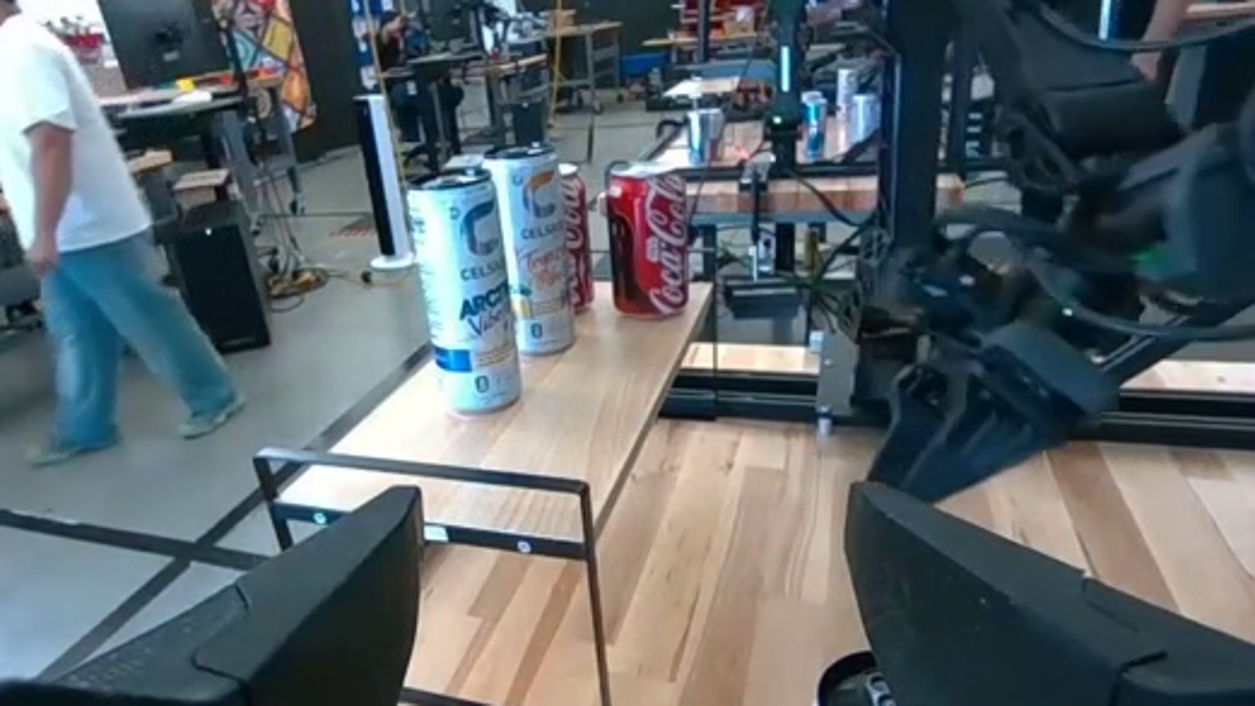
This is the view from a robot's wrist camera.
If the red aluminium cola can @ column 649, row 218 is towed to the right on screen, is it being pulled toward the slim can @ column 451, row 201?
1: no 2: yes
1
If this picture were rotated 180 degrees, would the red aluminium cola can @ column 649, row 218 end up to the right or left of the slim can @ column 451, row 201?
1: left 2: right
1
